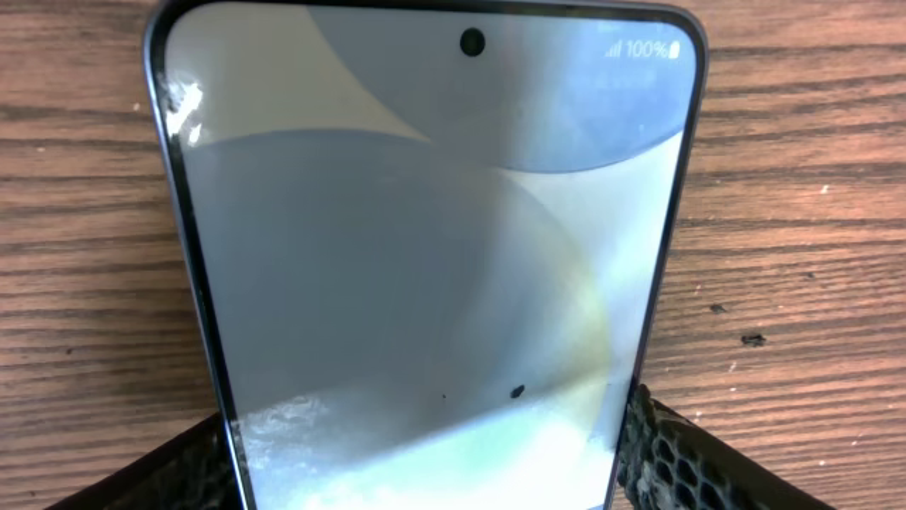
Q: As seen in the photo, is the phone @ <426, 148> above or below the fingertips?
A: Above
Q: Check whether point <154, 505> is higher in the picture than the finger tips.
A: Nope
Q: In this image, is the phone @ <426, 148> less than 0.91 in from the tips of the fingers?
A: Nope
